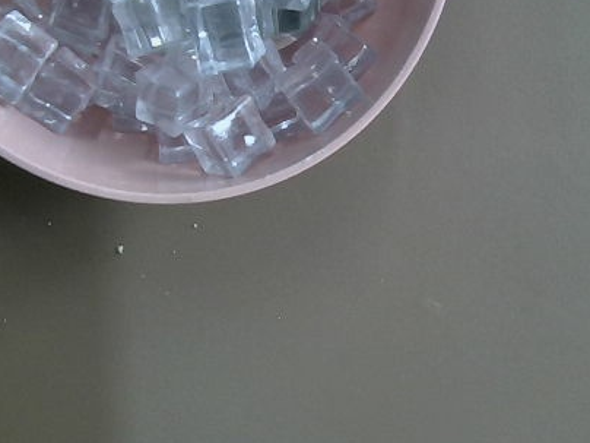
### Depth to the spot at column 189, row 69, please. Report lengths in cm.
24.4 centimeters

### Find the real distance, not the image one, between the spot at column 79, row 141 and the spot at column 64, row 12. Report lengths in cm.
5.0 centimeters

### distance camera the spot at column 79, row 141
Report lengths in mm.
267 millimeters

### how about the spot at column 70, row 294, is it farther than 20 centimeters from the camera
Yes

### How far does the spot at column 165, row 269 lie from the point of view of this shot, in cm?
33.0 centimeters

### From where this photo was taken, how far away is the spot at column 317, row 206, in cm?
33.2 centimeters

